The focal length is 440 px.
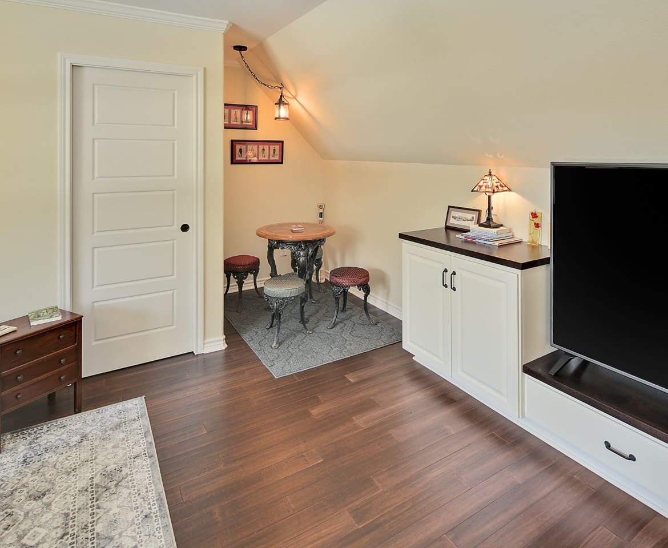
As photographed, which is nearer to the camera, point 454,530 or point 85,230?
point 454,530

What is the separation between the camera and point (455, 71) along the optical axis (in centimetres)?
239

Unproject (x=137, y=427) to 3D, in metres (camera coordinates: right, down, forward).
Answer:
(-1.09, 0.85, 2.43)

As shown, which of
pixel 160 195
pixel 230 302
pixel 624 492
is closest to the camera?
pixel 624 492

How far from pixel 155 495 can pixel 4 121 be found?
7.34 ft

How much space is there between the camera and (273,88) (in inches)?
173

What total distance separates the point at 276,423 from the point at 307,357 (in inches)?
33.4

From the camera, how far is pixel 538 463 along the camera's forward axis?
2137 mm

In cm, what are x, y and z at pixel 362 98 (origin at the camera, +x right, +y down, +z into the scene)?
(21, -132, 330)

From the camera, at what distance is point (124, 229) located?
298 cm

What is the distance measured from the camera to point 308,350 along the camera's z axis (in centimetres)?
341

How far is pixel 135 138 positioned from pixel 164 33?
712mm

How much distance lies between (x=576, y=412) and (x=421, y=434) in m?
0.77

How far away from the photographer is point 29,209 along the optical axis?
2.65 metres

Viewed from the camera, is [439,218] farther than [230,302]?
No

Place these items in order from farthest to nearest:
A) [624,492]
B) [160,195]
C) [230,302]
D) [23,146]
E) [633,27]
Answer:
[230,302] → [160,195] → [23,146] → [624,492] → [633,27]

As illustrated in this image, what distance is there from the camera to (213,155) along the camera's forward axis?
3154 mm

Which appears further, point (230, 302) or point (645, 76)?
point (230, 302)

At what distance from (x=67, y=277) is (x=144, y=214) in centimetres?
63

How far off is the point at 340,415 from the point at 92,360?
1.76 metres

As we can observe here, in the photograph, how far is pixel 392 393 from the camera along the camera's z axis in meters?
2.80

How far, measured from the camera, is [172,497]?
6.35 feet

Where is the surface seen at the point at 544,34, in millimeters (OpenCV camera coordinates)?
(884, -1004, 1837)
